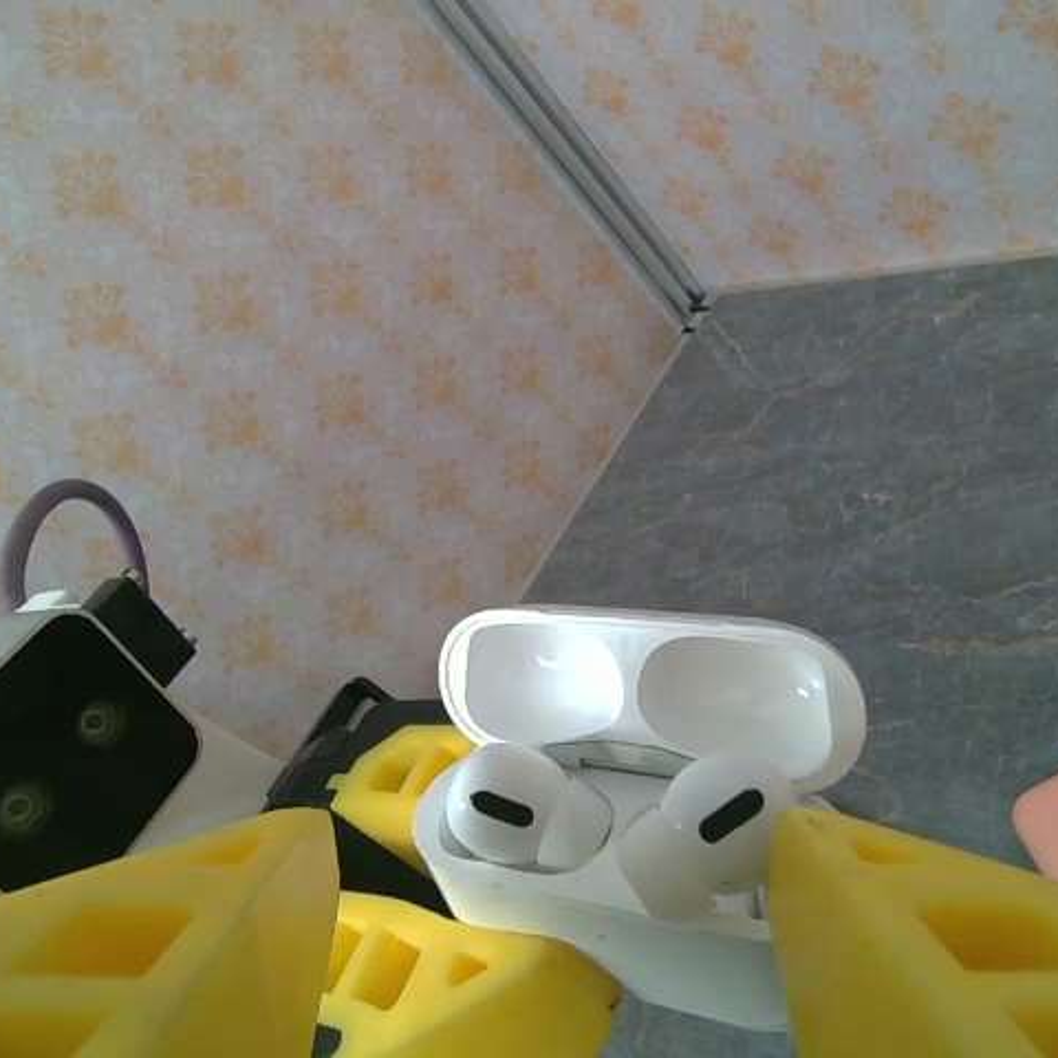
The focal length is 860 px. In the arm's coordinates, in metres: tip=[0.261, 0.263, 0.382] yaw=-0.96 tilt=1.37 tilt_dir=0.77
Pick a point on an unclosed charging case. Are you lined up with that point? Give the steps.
Unclosed charging case: pixel (651, 695)
Spot straight below the gripper: (652, 908)
Offset right in the image ≈ 0.007 m
Offset up in the image ≈ 0.024 m
Image right, in the arm's axes = (cos(yaw), sin(yaw)) = (cos(-0.96), sin(-0.96)) = (0.574, -0.819)
Image up, in the arm's axes = (-sin(yaw), cos(yaw)) = (0.819, 0.574)
Move = offset right · image right + offset up · image up = 0.007 · (0.574, -0.819) + 0.024 · (0.819, 0.574) = (0.024, 0.008) m
New position = tip + move = (0.261, 0.263) + (0.024, 0.008) = (0.285, 0.271) m
Distance to move = √(0.024² + 0.008²) = 0.025 m
Lined up (within 0.02 m)? 0.025 ≥ 0.02, so no
